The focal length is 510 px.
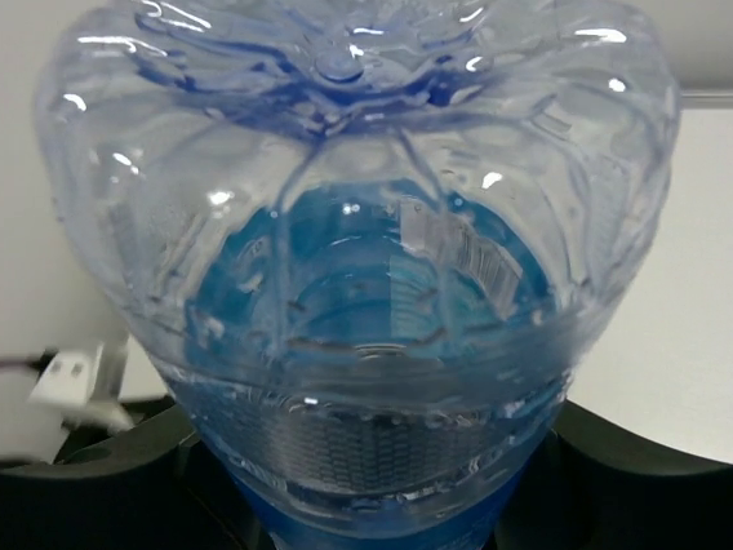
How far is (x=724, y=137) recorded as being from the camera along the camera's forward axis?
21.80 inches

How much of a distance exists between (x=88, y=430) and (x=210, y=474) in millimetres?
354

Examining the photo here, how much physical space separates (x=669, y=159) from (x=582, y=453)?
1.979 ft

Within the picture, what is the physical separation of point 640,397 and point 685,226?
193mm

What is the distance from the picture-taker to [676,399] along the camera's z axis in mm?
466

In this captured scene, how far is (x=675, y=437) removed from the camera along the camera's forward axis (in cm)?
45.4

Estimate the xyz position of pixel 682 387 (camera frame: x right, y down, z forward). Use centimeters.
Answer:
(30.2, 10.8, 46.8)

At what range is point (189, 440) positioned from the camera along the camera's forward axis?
8.2cm

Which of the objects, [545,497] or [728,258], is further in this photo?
[728,258]

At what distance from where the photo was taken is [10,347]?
0.724 meters

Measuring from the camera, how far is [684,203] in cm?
54.0

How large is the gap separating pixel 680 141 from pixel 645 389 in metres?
0.295

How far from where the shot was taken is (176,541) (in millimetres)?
69

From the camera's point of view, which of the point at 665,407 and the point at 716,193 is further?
the point at 716,193

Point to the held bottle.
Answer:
(351,202)

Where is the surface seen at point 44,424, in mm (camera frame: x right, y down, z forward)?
(-492, 228, 781)

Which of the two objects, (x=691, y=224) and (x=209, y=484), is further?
(x=691, y=224)

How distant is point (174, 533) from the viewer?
0.069 m
